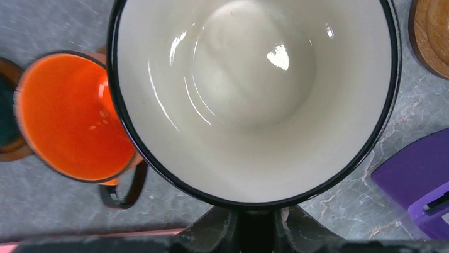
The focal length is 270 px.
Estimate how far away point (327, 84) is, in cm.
10.5
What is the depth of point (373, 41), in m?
0.086
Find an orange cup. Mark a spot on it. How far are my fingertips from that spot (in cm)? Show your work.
Where the fingertips would meet: at (257, 186), depth ≈ 14.9 cm
Orange cup: at (72, 119), depth ≈ 21.7 cm
Forward = object depth - fingertip depth = 21.7 - 14.9 = 6.8 cm
Right of the fingertips ≈ -15.0 cm
Down from the fingertips ≈ -4.4 cm
Straight-line distance = sqrt(forward^2 + right^2 + down^2) = sqrt(6.8^2 + (-15.0)^2 + (-4.4)^2) = 17.0 cm
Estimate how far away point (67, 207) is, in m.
0.312
